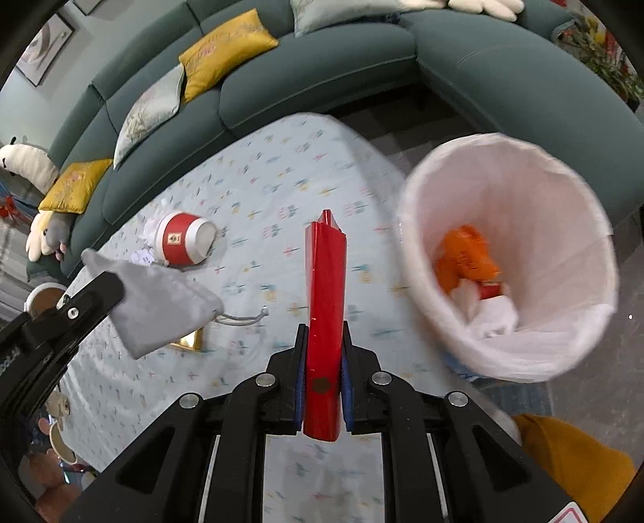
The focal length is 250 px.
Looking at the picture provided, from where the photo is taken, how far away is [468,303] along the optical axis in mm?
308

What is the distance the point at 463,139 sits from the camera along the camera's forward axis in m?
0.21

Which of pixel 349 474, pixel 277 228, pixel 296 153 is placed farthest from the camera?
pixel 296 153

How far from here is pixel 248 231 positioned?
0.29 meters

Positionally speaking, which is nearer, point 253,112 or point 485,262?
point 485,262

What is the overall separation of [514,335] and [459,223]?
0.18m

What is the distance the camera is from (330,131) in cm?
31.3

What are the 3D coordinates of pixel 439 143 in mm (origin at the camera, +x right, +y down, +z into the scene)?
(426, -471, 764)

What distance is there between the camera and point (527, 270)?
0.966 feet

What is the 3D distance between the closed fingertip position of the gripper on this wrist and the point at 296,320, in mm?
107

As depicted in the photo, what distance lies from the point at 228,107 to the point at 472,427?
2.879 ft

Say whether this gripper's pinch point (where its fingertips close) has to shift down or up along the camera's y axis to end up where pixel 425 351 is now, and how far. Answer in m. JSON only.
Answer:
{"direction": "down", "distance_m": 0.029}

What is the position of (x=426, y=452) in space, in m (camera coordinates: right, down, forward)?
(0.025, 0.044, 0.045)

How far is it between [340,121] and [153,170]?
30.72 inches

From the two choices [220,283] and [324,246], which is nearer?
[324,246]

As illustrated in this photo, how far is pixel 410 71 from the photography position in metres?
0.61

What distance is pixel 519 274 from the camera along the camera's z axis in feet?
1.01

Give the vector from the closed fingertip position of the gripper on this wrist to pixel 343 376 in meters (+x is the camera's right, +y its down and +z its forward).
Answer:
(0.006, 0.002, -0.045)

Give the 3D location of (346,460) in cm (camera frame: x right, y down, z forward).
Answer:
(2.0, 16.5, 17.1)

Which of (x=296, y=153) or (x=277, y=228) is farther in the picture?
(x=296, y=153)

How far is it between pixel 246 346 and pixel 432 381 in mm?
179

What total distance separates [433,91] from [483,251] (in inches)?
29.66

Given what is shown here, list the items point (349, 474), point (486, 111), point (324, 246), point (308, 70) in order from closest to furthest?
point (324, 246), point (349, 474), point (486, 111), point (308, 70)

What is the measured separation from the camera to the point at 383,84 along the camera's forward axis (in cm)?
66.4

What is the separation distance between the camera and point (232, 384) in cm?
22.9

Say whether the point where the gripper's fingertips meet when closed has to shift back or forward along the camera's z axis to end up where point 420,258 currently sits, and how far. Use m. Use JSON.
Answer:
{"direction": "forward", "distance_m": 0.050}

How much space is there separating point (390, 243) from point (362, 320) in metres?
0.08
